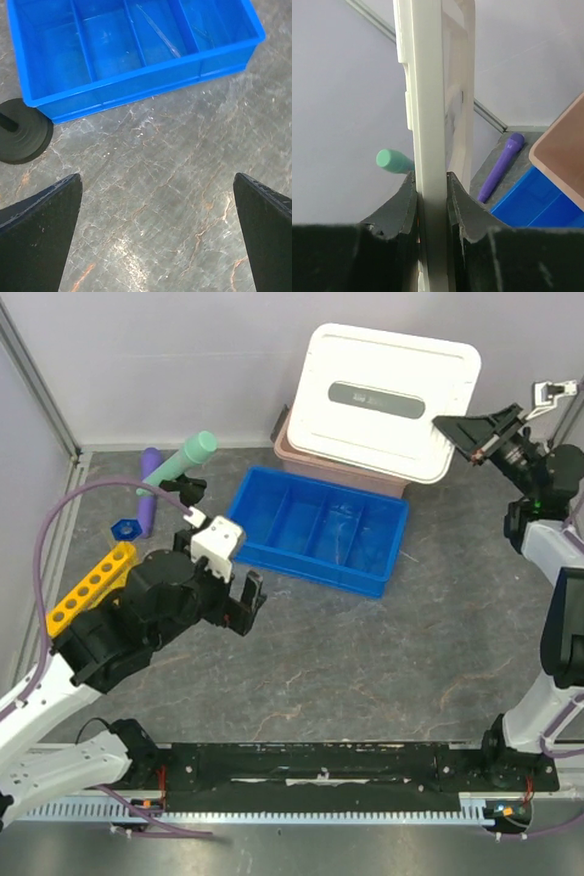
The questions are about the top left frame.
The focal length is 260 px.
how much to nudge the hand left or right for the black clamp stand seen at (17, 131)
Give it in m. Best guess: 0.220 meters left.
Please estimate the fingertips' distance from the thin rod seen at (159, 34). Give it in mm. About 380 millimeters straight-line.
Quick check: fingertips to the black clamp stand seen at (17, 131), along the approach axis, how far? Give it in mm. Roughly 199 millimeters.
